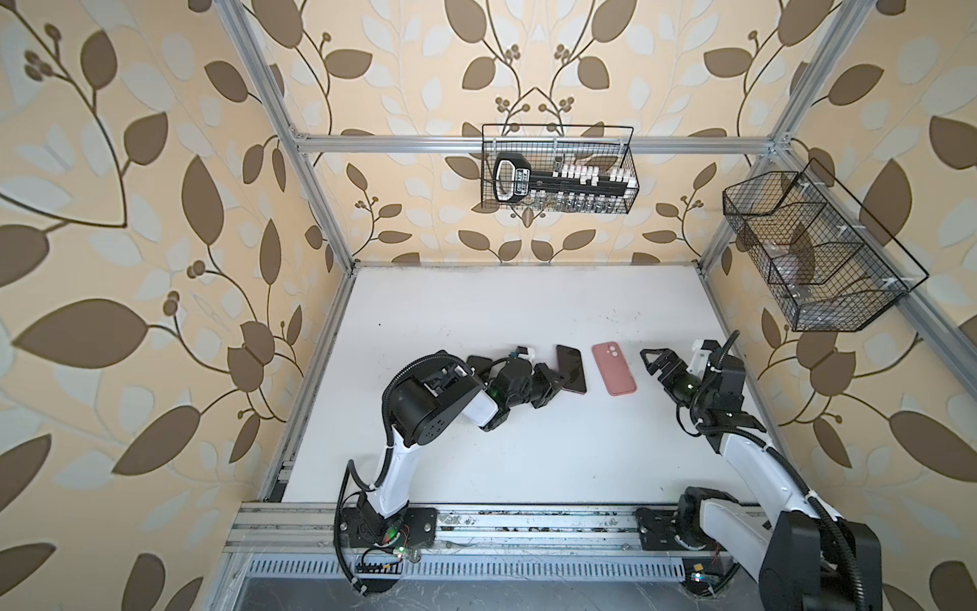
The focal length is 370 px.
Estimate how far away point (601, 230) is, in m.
1.170
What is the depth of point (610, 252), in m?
1.228
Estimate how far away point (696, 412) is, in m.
0.666
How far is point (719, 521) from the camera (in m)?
0.600
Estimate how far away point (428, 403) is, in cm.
53.9
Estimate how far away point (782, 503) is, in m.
0.460
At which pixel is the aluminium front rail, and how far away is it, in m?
(257, 532), 0.760 m
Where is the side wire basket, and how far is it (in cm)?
(782, 219), 87.8 cm
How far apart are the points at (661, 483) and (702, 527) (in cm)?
18.4
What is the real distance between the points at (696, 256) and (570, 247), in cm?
42.9
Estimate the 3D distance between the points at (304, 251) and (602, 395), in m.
0.874
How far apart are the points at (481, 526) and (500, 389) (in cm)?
28.2
